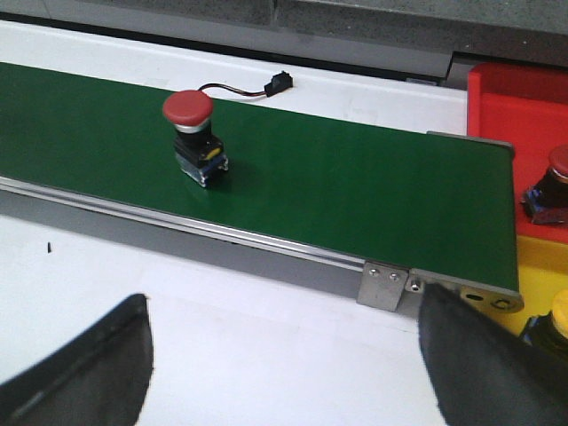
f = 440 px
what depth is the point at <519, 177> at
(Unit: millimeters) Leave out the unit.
463
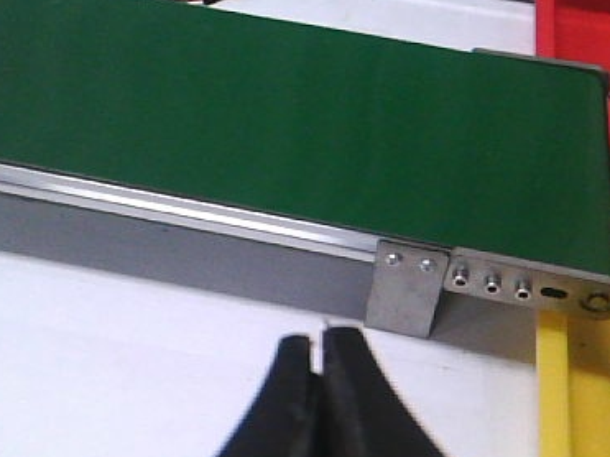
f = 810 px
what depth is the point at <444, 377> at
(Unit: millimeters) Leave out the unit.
405
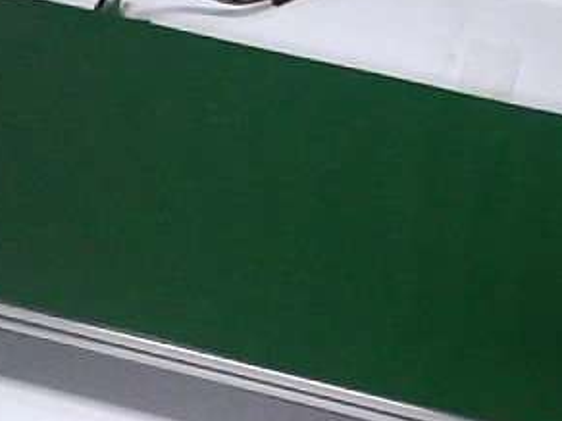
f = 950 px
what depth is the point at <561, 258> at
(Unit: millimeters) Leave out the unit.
352
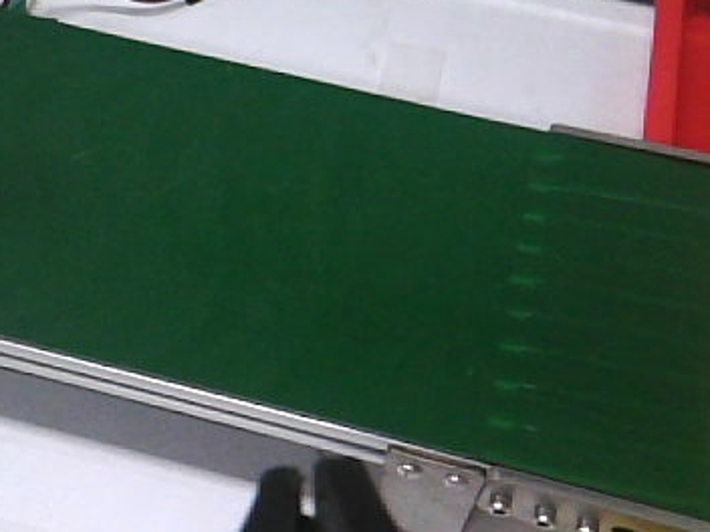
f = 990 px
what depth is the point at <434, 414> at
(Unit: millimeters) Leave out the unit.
333
